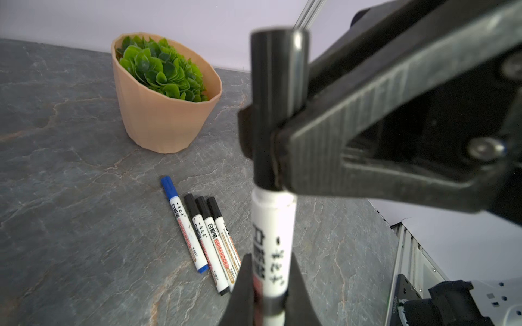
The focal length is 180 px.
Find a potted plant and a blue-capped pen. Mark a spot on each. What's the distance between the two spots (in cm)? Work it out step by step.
Potted plant: pixel (164, 113), depth: about 23.0 cm
Blue-capped pen: pixel (185, 225), depth: about 25.2 cm
Offset in the image plane: about 14.0 cm
Depth offset = 25.2 - 23.0 = 2.2 cm
Distance = sqrt(offset in the image plane^2 + depth offset^2) = sqrt(14.0^2 + 2.2^2) = 14.2 cm
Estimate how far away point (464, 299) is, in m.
0.300
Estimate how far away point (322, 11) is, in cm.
64.8
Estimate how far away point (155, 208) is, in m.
0.256
